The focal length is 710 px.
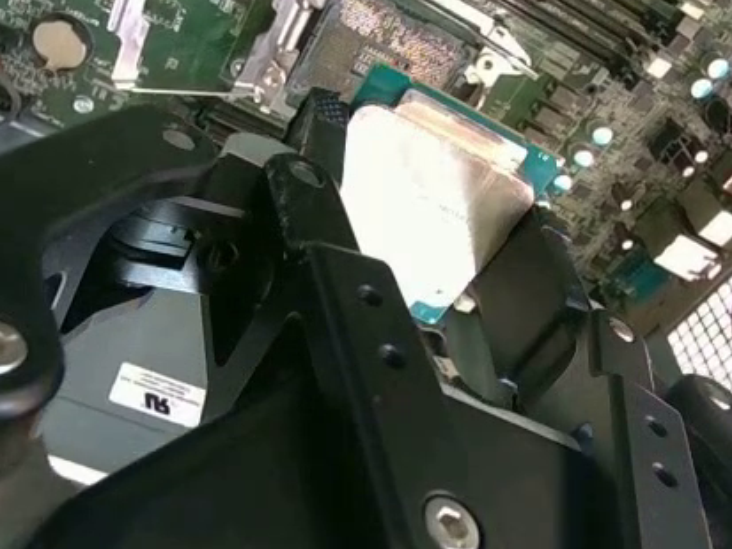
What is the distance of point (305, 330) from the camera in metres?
0.085

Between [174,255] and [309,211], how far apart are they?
2.1cm

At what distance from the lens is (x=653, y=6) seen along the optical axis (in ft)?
0.823

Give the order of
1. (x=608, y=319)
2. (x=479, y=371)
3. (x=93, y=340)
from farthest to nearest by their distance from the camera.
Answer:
(x=479, y=371)
(x=93, y=340)
(x=608, y=319)

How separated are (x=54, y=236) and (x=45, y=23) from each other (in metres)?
0.223

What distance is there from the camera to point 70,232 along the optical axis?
0.261 ft

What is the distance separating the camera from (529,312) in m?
0.134

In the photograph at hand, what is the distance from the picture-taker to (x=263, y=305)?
98 millimetres

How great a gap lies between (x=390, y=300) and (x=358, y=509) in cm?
2.9

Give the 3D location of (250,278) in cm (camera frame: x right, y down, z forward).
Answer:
(-1.7, 0.1, 10.7)

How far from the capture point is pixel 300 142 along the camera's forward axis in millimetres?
131

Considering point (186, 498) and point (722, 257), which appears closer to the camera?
point (186, 498)

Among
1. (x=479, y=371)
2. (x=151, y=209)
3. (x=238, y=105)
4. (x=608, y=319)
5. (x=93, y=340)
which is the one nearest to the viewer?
(x=151, y=209)

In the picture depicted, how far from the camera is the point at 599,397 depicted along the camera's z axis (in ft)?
0.328

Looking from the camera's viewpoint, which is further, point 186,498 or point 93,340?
point 93,340

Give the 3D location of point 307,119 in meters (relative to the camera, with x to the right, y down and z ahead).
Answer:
(-0.011, -0.030, 0.133)

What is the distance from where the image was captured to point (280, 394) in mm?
78

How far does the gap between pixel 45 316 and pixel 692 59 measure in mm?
267

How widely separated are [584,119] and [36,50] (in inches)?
8.72

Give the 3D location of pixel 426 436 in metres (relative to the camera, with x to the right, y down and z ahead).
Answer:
(0.006, 0.016, 0.071)

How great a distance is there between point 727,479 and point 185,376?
0.598 ft

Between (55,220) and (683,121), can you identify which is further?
(683,121)

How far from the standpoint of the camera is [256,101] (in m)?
0.280
